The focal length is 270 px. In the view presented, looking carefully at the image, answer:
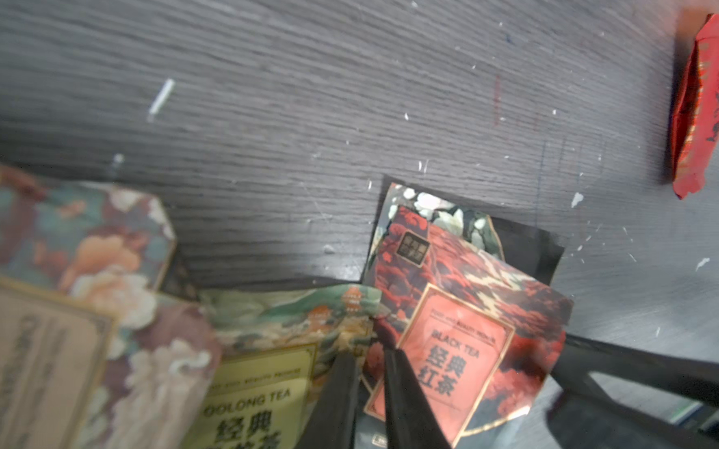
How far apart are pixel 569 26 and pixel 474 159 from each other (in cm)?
7.8

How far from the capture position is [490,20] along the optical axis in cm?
10.0

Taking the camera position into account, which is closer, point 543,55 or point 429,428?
point 429,428

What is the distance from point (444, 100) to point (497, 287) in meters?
0.065

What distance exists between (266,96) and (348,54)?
28 millimetres

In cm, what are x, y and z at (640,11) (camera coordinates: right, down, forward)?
(15.3, -10.9, 14.1)

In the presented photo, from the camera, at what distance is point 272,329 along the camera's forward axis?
0.080 meters

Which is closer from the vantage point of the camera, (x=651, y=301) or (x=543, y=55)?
(x=543, y=55)

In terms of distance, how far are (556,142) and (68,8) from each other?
17.1 centimetres

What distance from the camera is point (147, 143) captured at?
0.211 feet

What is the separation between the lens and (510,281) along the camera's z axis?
0.098 metres

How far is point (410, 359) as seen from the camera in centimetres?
9.3

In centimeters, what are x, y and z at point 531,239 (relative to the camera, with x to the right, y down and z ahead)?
(8.3, 0.7, 13.0)

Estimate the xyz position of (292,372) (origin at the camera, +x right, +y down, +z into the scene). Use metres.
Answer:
(-0.020, 0.041, 0.082)

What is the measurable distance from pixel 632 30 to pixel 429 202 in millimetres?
157

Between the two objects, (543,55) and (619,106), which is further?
(619,106)

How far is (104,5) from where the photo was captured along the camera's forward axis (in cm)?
5.7

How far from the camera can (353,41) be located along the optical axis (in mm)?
80

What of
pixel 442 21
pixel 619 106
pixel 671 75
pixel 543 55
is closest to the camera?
pixel 442 21

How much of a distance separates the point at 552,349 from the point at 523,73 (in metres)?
0.103

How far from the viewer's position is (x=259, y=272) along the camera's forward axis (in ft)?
0.265

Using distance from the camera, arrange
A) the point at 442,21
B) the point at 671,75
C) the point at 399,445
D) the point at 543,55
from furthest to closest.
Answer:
the point at 671,75 → the point at 543,55 → the point at 442,21 → the point at 399,445

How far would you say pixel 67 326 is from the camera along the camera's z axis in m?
0.055
